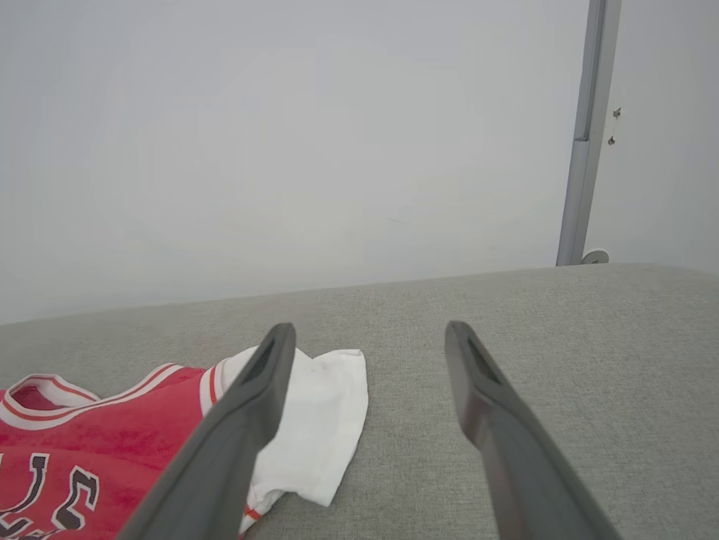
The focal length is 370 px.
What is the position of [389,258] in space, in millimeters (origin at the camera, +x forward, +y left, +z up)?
(608, -49, 18)

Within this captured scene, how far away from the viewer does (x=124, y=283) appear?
0.636 meters

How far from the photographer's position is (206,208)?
57.2 centimetres

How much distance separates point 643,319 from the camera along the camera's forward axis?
33.3cm

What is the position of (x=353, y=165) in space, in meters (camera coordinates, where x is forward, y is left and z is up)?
(0.539, 0.009, 0.151)

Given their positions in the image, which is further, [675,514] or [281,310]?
[281,310]

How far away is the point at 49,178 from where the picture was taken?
1.805ft

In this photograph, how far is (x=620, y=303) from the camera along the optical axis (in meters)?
0.356

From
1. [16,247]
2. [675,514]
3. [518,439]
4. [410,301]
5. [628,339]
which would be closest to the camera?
[518,439]

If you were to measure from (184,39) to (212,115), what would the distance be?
0.094 m

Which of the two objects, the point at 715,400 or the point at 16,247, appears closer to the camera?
the point at 715,400

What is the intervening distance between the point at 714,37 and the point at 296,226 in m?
0.654

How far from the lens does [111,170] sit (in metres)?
0.545

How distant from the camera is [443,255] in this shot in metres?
0.604

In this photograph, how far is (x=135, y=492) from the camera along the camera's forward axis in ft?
0.709

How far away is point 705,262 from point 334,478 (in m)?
0.788

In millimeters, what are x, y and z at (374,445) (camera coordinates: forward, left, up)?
(254, -10, -120)

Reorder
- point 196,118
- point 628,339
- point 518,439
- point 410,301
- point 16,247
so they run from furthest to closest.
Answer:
point 16,247 → point 196,118 → point 410,301 → point 628,339 → point 518,439

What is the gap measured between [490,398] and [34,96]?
68.5 cm

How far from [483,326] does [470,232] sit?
0.891 feet

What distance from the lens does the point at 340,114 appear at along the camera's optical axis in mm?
506

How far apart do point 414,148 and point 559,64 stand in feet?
0.696

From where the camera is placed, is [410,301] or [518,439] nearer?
[518,439]
